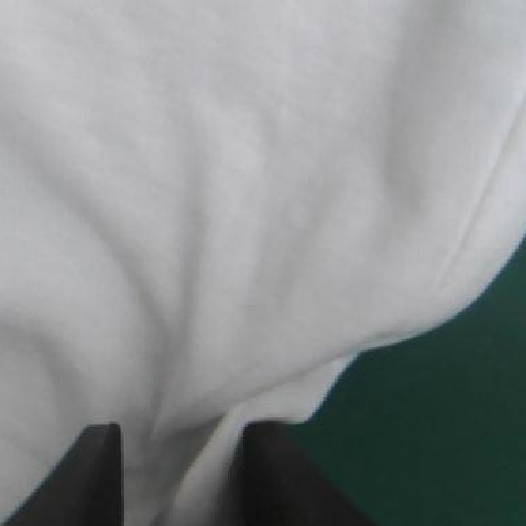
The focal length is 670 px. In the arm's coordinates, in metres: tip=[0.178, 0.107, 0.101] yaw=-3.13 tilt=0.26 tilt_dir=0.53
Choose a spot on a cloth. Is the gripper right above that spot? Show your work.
Cloth: pixel (27, 224)
Spot straight below the gripper: (193, 414)
Offset right in the picture: about -0.040 m
Offset up in the picture: about 0.031 m
Picture right, in the arm's axes = (cos(yaw), sin(yaw)) = (cos(-3.13), sin(-3.13)) = (-1.000, -0.012)
Picture up, in the arm's axes = (-sin(yaw), cos(yaw)) = (0.012, -1.000)
Move = offset right * picture right + offset up * picture up = -0.040 * (-1.000, -0.012) + 0.031 * (0.012, -1.000) = (0.040, -0.031) m
Target = tip + move = (0.178, 0.107) + (0.040, -0.031) = (0.218, 0.076) m
Distance to move = sqrt(0.040^2 + (-0.031)^2) = 0.051 m
Lined up (within 0.02 m)? 0.051 >= 0.02, so no
